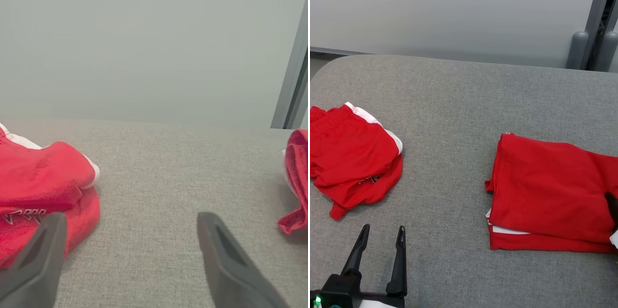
**Question:** From this vantage point, how far off is the spot at (195, 275)? [cm] Round it. Answer in a sentence.
**Answer:** The spot at (195, 275) appears at a camera distance of 22 centimetres.

**Question:** Given the spot at (48, 154) and the spot at (194, 43), return the one farther from the camera. Answer in a sentence.
**Answer:** Ranking the spot at (48, 154) and the spot at (194, 43) by depth, the farther comes out as the spot at (194, 43).

**Question:** Give me the depth of the spot at (55, 250). [cm] Round it. Answer in a sentence.
**Answer:** From the viewpoint of this photo, the spot at (55, 250) is 9 centimetres away.

**Question:** Checking: how far is the spot at (194, 43) from the spot at (195, 275)? [cm] Round it. Answer in a sentence.
**Answer:** Going straight from the spot at (194, 43) to the spot at (195, 275) covers 60 centimetres.

**Question:** Could you estimate how far the spot at (269, 250) is from the camera? [cm] Round it. Answer in a sentence.
**Answer:** Along the camera's viewing axis, the spot at (269, 250) is 24 centimetres out.

**Question:** Give me the depth of the spot at (38, 104). [cm] Round it. Answer in a sentence.
**Answer:** Seen from the camera, the spot at (38, 104) lies at a depth of 80 centimetres.

**Question:** Where along the depth axis is the spot at (61, 105), counting from the camera? [cm] Round it. Answer in a sentence.
**Answer:** The camera is separated from the spot at (61, 105) by 80 centimetres.

**Question:** I'm wondering how far the spot at (61, 105) is from the spot at (38, 104). [cm] Round it. Answer in a sentence.
**Answer:** Measured in 3D, the distance from the spot at (38, 104) to the spot at (61, 105) is 5 centimetres.

